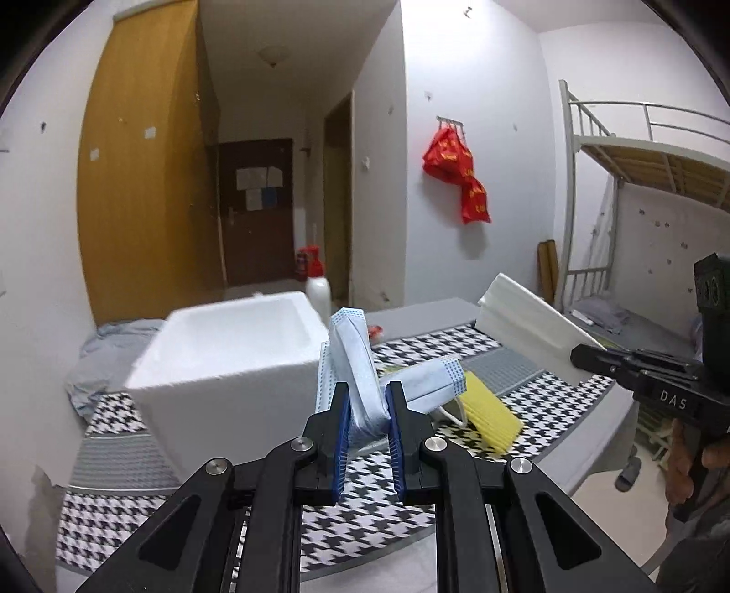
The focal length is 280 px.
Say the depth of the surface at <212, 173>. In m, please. Its depth is about 2.606 meters.
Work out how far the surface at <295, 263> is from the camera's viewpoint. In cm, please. Estimated at 396.5 centimeters.
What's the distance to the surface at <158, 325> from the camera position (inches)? Around 44.7 inches.
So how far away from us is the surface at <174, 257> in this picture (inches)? The surface at <174, 257> sits about 49.0 inches away.
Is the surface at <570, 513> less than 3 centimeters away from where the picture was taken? no
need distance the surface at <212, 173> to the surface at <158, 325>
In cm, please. Somewhere around 239.0 centimeters.
